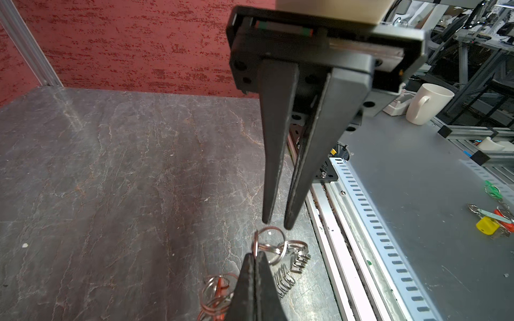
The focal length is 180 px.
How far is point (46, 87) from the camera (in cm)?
52.7
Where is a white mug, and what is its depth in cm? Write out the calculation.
Location: (432, 97)
Edge pixels: (415, 96), (438, 112)
Span in the image = sqrt((438 - 415)^2 + (112 - 96)^2) = 28 px
True span ≈ 8.2 cm
Depth = focal length * true span / span in the image = 180 * 8.2 / 28 = 52.7 cm
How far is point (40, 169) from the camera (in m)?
0.336
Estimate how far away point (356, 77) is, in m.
0.084
